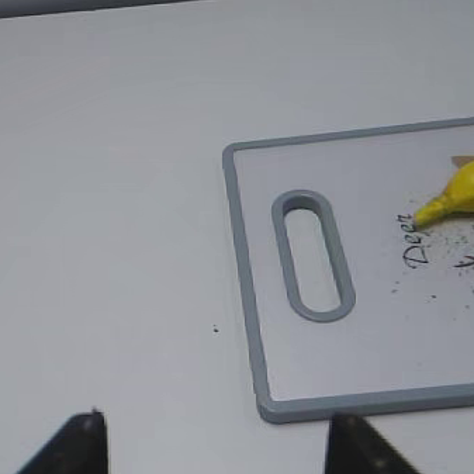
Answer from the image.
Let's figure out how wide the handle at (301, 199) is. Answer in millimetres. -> 40 millimeters.
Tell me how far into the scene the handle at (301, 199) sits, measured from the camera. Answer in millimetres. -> 468 millimeters.
